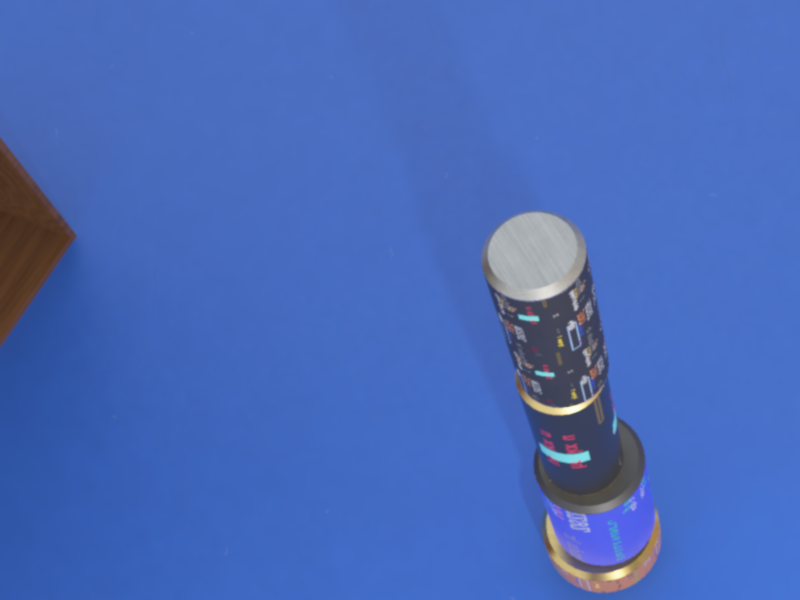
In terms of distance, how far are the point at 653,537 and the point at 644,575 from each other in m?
0.034

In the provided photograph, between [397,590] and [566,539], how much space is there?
15.5 centimetres

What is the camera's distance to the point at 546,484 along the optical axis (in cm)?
93.2

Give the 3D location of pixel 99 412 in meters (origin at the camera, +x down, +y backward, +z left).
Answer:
(0.096, -1.207, 0.256)

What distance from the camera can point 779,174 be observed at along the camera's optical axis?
1.177 m

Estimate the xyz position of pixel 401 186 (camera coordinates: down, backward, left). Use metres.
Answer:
(-0.101, -1.255, -0.001)

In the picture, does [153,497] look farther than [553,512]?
Yes

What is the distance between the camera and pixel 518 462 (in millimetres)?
1101

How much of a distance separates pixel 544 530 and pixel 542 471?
0.113 m

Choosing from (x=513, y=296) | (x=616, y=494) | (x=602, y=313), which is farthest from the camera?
(x=602, y=313)

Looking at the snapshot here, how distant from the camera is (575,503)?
0.921 metres

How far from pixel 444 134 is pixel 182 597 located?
46.6cm

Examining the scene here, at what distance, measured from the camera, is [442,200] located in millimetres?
1238

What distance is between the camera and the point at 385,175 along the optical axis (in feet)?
4.150

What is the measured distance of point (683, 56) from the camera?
4.128 feet

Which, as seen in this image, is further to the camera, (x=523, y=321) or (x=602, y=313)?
(x=602, y=313)

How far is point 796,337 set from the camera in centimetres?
110.2
